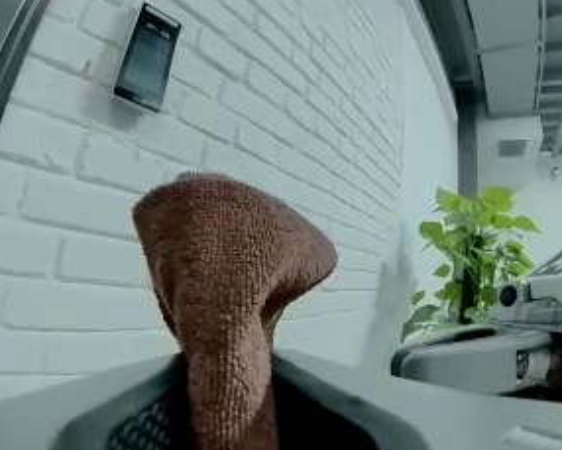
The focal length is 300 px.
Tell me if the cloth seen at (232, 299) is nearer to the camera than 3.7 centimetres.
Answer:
no
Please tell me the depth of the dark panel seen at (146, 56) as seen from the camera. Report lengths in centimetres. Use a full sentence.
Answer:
Measured from the camera, the dark panel seen at (146, 56) is 33.7 centimetres away.
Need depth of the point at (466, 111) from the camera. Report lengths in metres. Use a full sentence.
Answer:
Seen from the camera, the point at (466, 111) lies at a depth of 3.351 metres.
